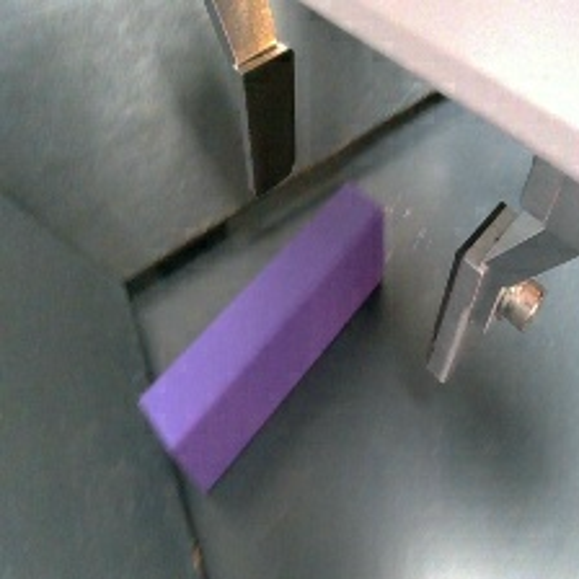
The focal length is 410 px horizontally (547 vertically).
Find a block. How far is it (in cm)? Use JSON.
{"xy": [215, 399], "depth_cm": 12.8}
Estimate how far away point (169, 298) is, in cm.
18.9
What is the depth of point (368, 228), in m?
0.15
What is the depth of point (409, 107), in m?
0.22
